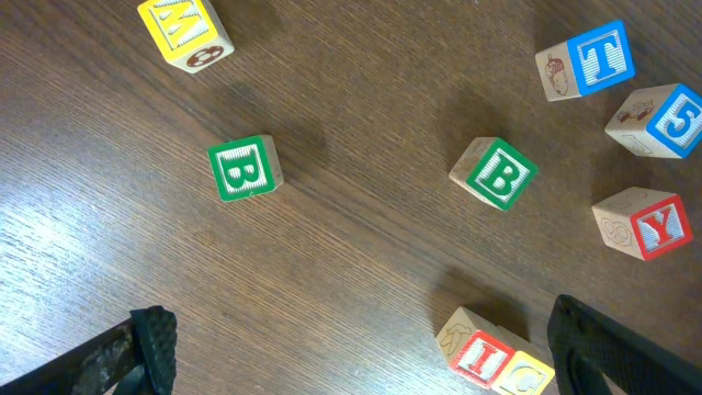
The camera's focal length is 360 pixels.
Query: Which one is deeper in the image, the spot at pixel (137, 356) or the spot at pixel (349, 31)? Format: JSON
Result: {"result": "spot at pixel (349, 31)"}
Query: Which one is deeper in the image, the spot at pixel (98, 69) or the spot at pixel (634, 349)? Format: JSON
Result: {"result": "spot at pixel (98, 69)"}
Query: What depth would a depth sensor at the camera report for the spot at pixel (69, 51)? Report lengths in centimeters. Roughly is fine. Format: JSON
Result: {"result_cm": 20}
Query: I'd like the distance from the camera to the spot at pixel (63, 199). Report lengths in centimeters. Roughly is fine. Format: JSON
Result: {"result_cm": 22}
